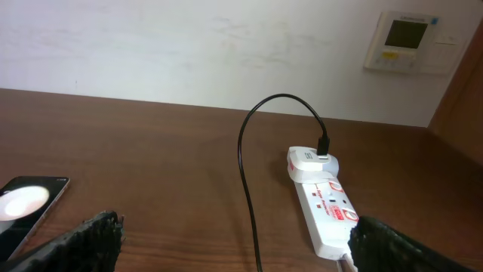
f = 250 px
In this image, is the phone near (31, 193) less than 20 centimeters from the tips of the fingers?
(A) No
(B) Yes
(A)
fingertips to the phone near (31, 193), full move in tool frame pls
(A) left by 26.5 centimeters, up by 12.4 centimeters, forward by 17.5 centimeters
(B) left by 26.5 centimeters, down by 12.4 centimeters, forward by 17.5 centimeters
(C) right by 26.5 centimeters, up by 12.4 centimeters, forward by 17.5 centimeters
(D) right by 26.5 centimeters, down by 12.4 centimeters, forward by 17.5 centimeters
(B)
